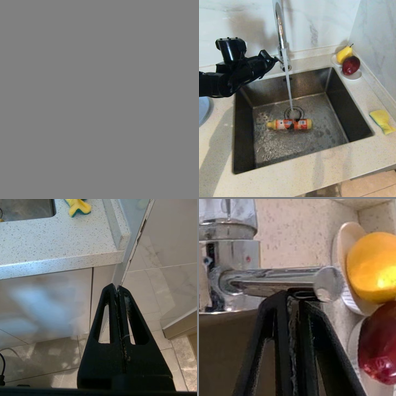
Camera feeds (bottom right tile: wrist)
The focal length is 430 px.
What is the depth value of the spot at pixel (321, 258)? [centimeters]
45.3 cm

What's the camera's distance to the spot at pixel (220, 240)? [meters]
0.178 m

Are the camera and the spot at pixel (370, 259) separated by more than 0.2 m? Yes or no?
yes

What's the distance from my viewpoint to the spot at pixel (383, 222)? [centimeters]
54.2 cm

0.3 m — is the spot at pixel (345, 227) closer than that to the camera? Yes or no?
no

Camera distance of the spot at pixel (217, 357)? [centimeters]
51.7 cm

